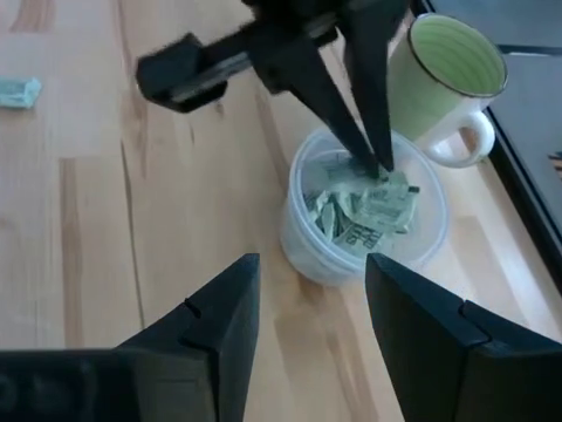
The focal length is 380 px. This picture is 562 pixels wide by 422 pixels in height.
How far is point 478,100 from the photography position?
0.277 meters

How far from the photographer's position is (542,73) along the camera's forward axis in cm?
205.0

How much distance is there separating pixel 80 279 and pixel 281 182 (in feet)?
0.543

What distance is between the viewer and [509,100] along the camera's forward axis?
186.6 centimetres

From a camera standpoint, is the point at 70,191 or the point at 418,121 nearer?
the point at 70,191

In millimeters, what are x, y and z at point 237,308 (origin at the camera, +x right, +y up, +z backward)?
(-8, -19, -73)

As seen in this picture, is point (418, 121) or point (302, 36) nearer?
point (302, 36)

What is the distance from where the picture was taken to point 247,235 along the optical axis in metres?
0.295

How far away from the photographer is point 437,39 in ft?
1.036

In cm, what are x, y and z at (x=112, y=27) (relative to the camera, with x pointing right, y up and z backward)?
(-15.4, 16.8, -34.8)

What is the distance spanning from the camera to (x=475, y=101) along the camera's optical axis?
0.912 ft

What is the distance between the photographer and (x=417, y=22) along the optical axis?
29.2 cm

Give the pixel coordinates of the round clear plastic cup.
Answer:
[316, 253]

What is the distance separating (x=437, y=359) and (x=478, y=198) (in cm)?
34.5

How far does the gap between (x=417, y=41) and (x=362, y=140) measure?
17.2 cm

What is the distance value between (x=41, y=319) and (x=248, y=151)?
19.2 centimetres

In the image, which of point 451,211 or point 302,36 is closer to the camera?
point 302,36

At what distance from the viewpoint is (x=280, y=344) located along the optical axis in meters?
0.265
